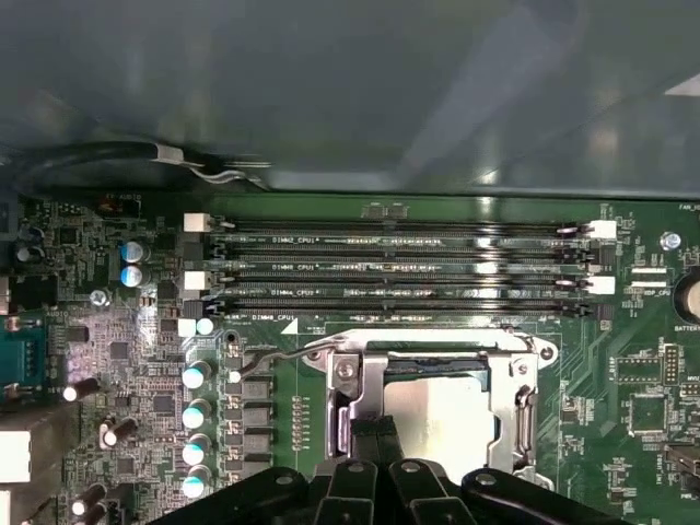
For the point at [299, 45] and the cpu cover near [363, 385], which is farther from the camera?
cpu cover near [363, 385]
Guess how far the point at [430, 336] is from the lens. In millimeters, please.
172
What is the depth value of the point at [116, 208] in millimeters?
154
